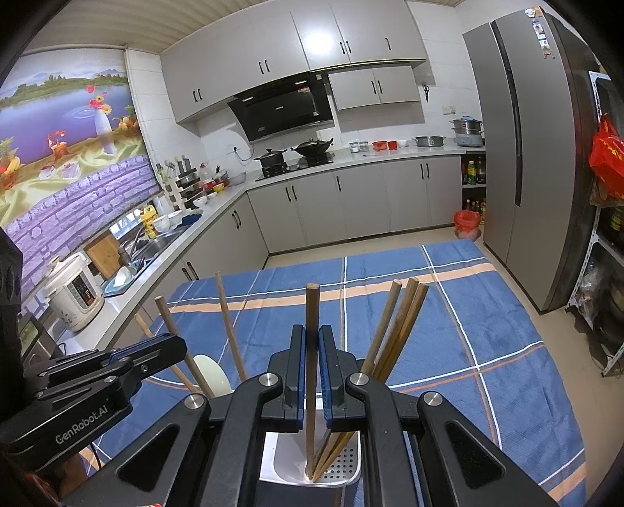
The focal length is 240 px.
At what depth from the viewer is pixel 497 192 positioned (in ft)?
4.14

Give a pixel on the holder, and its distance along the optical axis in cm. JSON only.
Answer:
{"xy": [280, 465], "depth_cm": 15.7}

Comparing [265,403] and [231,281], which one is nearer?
[265,403]

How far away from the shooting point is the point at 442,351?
0.29m

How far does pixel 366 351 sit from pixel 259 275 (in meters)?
0.34

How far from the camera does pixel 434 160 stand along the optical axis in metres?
1.71

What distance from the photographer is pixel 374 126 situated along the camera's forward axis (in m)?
2.07

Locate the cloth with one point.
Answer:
(428, 305)

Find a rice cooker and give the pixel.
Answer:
(76, 292)

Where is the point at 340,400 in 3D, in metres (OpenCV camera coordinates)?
(0.011, 0.044, 0.073)

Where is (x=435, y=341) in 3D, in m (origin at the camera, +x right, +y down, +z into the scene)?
(0.189, 0.106, 0.307)

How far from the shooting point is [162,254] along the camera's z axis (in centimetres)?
108.3

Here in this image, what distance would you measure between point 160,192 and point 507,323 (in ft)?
7.17

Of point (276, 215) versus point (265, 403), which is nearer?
point (265, 403)

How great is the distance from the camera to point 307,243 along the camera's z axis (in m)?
2.31

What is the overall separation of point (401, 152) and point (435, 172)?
13.78 inches

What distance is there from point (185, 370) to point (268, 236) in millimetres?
2002

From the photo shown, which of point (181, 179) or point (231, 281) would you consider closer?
point (231, 281)

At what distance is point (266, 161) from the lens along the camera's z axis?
6.876ft

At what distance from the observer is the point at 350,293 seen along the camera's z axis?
0.45m
